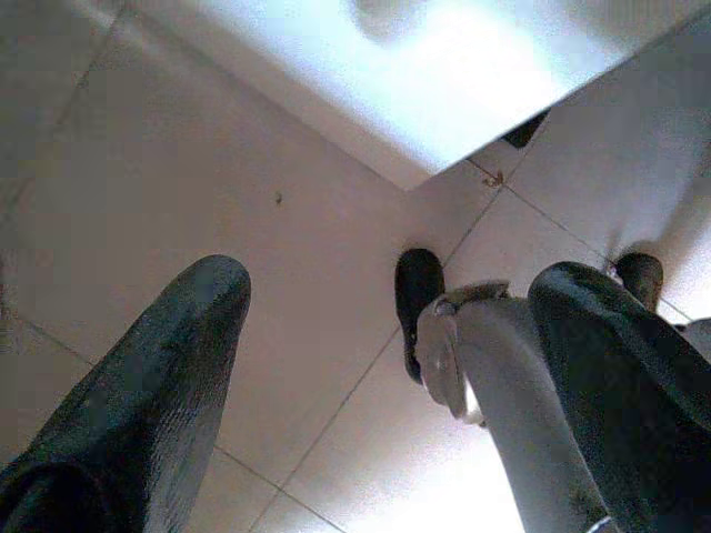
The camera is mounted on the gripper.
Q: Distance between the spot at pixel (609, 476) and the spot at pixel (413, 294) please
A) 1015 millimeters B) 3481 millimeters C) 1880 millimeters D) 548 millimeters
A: D) 548 millimeters
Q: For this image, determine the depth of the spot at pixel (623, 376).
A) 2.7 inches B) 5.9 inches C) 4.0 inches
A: A) 2.7 inches
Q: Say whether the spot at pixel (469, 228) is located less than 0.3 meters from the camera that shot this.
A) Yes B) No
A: B) No
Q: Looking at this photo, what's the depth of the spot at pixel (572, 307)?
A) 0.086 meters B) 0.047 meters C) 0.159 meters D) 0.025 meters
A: A) 0.086 meters
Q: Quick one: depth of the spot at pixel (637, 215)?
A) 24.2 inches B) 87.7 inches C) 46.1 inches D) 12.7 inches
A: A) 24.2 inches
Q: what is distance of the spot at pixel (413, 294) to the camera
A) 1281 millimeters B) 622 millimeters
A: B) 622 millimeters
